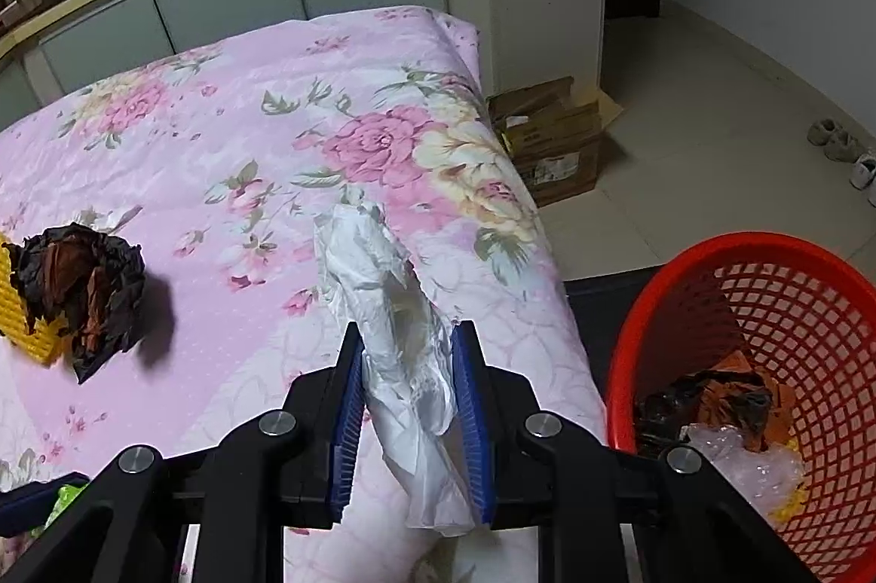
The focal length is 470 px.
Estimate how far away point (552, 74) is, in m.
1.104
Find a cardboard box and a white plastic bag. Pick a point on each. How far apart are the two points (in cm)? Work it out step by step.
Cardboard box: pixel (550, 126), depth ≈ 101.8 cm
White plastic bag: pixel (366, 276), depth ≈ 10.4 cm
Difference across the image ≈ 40.7 cm
Depth difference = 101.8 - 10.4 = 91.4 cm
Distance = √(difference across the image² + depth difference²) = √(40.7² + 91.4²) = 100.1 cm
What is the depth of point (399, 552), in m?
0.126
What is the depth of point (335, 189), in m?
0.258
